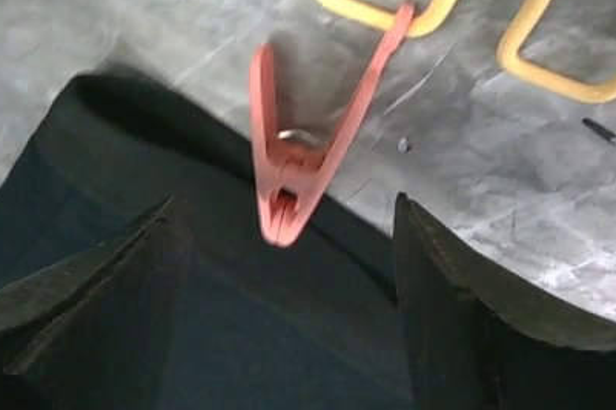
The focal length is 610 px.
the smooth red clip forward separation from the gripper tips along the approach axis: 1.7 cm
